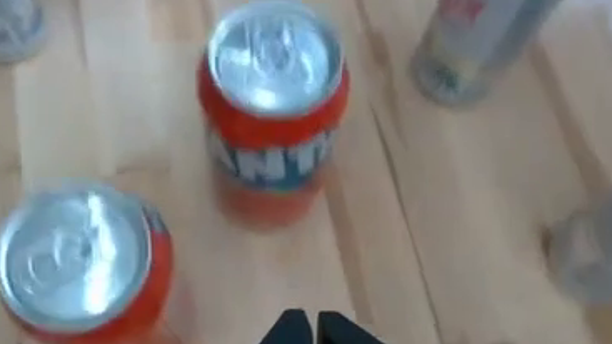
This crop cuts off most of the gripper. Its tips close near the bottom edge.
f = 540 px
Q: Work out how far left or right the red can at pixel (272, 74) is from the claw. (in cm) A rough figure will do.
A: Left: 1cm.
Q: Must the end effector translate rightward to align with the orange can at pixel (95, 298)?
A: Nope.
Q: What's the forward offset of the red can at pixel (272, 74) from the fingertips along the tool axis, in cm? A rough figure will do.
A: About 13cm.
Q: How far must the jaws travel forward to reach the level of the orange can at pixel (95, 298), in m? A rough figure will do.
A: About 0.07m.
